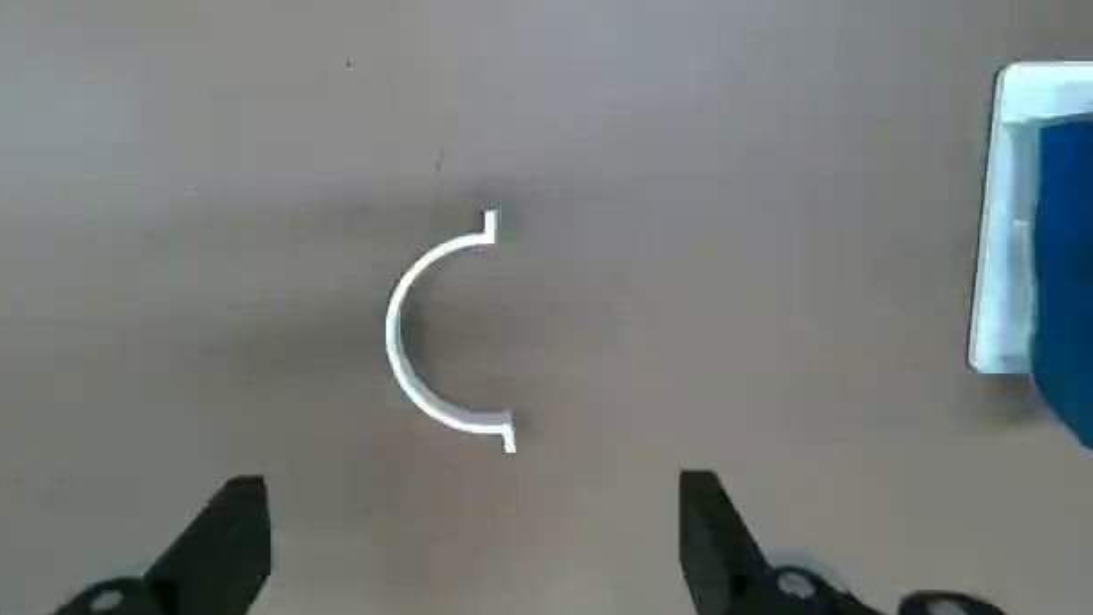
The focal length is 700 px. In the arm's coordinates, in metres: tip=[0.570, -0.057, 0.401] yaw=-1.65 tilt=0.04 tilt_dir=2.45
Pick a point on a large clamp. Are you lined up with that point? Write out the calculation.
Large clamp: pixel (395, 332)
Going straight down, the gripper lands at: (521, 226)
Gap right in the image ≈ -0.100 m
Gap up in the image ≈ -0.083 m
Image right, in the arm's axes = (cos(yaw), sin(yaw)) = (cos(-1.65), sin(-1.65)) = (-0.079, -0.997)
Image up, in the arm's axes = (-sin(yaw), cos(yaw)) = (0.997, -0.079)
Move = gap right · image right + gap up · image up = -0.100 · (-0.079, -0.997) + (-0.083) · (0.997, -0.079) = (-0.075, 0.106) m
Goal = tip + move = (0.570, -0.057) + (-0.075, 0.106) = (0.495, 0.049) m
Length of the move = √((-0.075)² + 0.106²) = 0.130 m
Lined up (within 0.02 m)? 0.130 ≥ 0.02, so no
